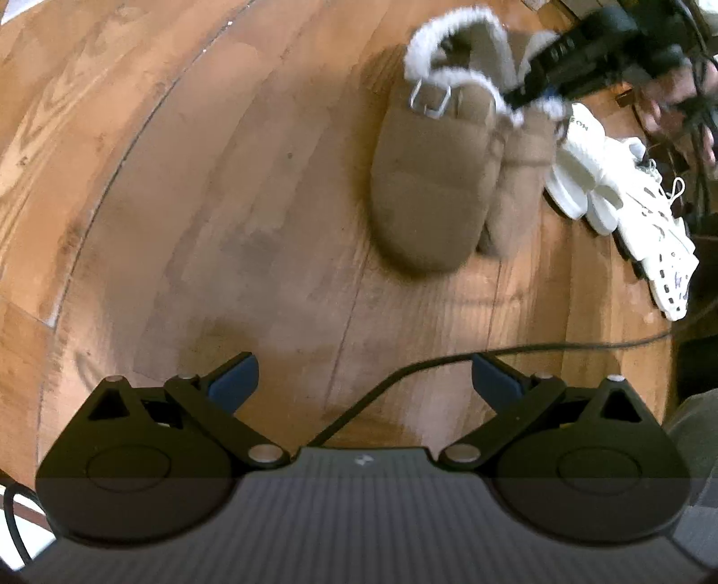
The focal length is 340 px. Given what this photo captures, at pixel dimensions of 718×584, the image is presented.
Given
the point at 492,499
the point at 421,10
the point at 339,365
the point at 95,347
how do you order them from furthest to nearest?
the point at 421,10
the point at 339,365
the point at 95,347
the point at 492,499

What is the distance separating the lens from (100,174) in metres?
0.173

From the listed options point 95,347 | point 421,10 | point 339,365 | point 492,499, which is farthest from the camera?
point 421,10

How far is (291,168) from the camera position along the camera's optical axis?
24.0cm

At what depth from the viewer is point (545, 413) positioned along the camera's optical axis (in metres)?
0.076

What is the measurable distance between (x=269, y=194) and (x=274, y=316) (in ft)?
0.287

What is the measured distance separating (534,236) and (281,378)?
31.7 centimetres

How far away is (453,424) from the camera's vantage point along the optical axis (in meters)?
0.266

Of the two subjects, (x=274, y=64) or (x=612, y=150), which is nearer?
(x=274, y=64)

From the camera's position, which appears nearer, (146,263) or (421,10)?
(146,263)

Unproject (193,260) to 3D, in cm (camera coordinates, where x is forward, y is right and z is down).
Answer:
(20.1, -11.2, -2.0)

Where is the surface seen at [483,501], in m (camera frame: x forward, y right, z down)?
(0.048, 0.021, 0.037)

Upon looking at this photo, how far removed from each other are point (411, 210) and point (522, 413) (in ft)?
0.655

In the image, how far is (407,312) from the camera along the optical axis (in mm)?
265

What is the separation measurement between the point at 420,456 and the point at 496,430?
0.81 inches

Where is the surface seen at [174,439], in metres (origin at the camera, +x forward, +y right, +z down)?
(0.060, -0.041, 0.033)

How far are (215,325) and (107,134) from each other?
0.561 ft

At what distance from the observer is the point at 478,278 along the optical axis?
11.98 inches

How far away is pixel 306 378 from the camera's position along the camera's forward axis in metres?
0.222

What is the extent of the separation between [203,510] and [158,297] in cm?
18.1

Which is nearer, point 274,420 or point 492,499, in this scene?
point 492,499

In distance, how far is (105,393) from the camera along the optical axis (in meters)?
0.073

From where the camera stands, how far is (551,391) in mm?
82
